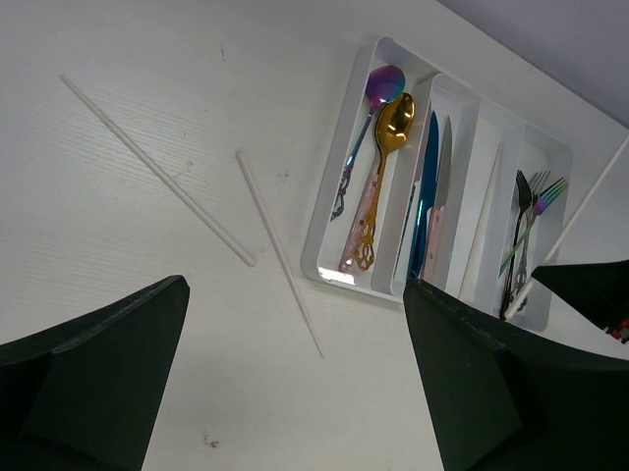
Input: If this photo were mirrored horizontally, on which side of the blue knife at (428, 174) would the gripper appear, right or left?
Output: right
Input: Moving the silver knife at (446, 147) which way, right or left, would make it less off-centre in the picture?
Output: left
